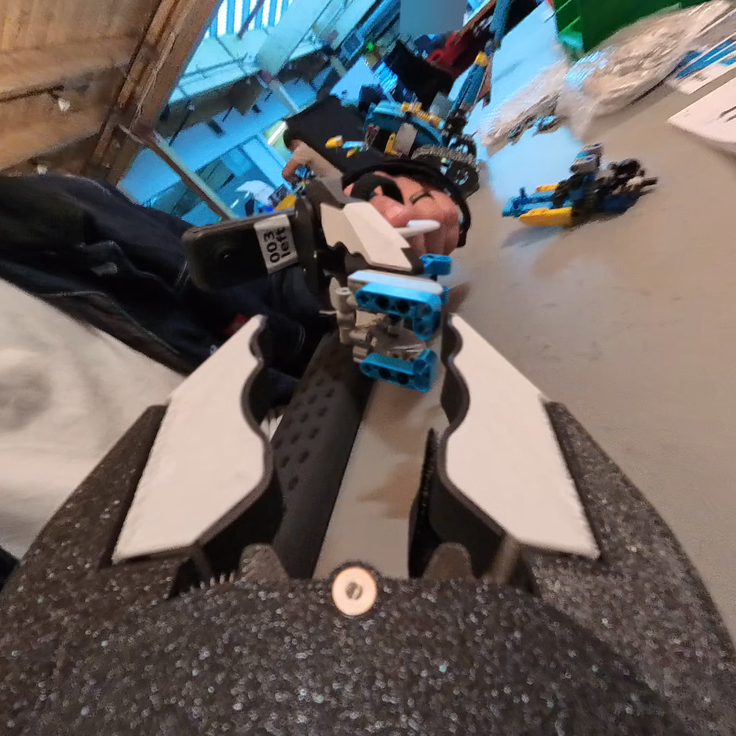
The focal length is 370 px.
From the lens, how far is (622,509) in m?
0.068

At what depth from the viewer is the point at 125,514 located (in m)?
0.066

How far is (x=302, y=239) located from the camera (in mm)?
274

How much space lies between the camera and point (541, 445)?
8.1cm

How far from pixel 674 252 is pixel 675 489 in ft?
0.467

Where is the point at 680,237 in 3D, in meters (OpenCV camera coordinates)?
(0.177, -0.075, 0.213)

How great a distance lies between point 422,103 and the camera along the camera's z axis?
2.793 metres

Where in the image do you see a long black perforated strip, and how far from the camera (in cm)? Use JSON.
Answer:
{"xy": [314, 448], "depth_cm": 28.2}

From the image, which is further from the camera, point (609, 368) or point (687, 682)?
point (609, 368)

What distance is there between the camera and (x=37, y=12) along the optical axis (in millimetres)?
3145

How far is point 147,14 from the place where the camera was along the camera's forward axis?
13.470 ft

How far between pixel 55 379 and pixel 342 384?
8.60 inches

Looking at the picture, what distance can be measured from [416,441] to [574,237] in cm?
19.4

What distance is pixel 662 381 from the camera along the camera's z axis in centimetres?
16.7

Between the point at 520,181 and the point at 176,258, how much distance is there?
14.88 inches

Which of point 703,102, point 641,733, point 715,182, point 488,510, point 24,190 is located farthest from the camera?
point 24,190

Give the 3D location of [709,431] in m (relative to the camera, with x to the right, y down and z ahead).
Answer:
(0.128, 0.023, 0.144)

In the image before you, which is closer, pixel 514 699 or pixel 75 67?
pixel 514 699

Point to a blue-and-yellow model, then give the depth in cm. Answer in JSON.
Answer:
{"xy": [582, 194], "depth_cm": 26.9}
